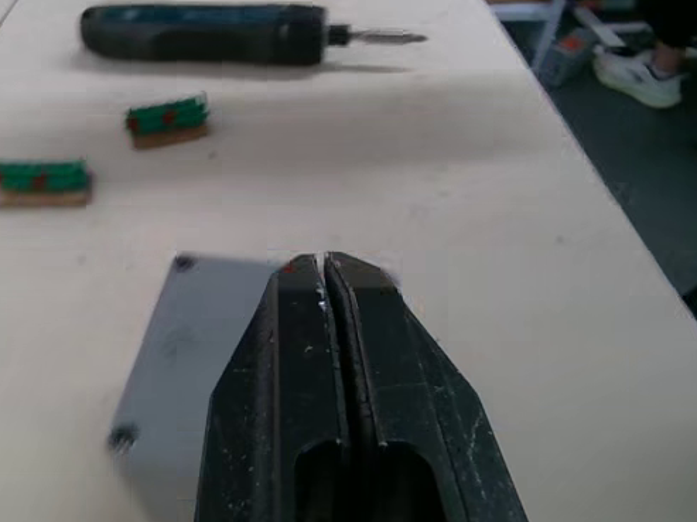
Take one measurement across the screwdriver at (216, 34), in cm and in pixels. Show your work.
Real size ≈ 24.4 cm
Opposite edges: (81, 34), (419, 34)
Size in pixels = 419 - 81 = 338 px
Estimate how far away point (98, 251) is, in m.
0.265
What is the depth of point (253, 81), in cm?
37.2
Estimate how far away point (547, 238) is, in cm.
26.9
